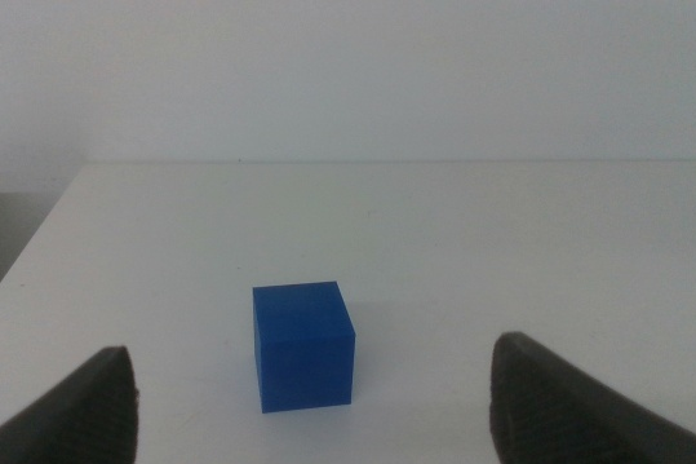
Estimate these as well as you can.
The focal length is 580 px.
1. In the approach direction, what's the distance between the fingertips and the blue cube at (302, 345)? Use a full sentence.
The approach-axis offset between the TCP and the blue cube at (302, 345) is 0.165 metres.
